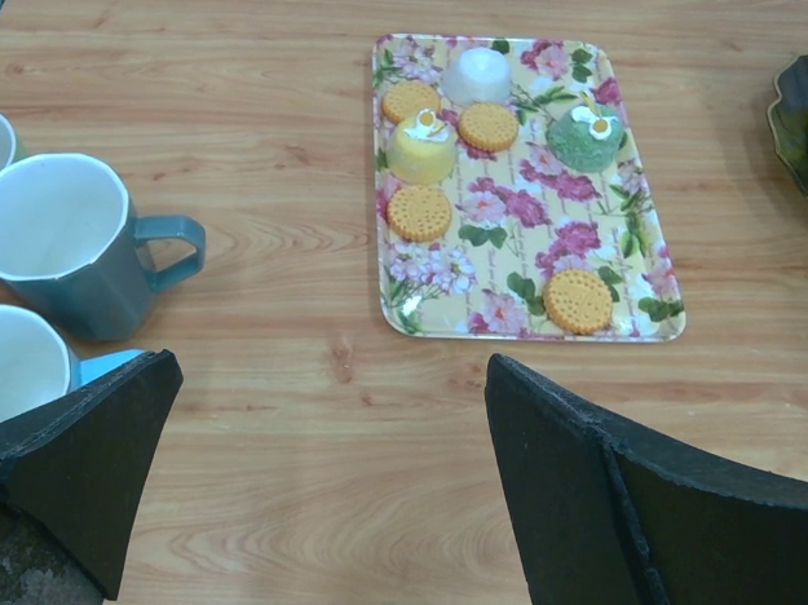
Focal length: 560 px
(1) For the floral tray near (x=546, y=220) to come early in a sideways sweep across the picture, which side should the sweep start on, right or left?
Solution: right
(2) Would the floral tray near (x=546, y=220) appear on the right or left if this photo were shown unmirrored?
Solution: right
(3) If someone assumed the floral tray near (x=546, y=220) was exactly as large as the white cake near (x=477, y=75), would they underestimate or overestimate the size of the floral tray near (x=546, y=220)?
Solution: underestimate
(4) Suppose a gap were cut just big enough for the white cake near (x=477, y=75) to drop through. Could the floral tray near (x=546, y=220) be dropped through it?
Solution: no
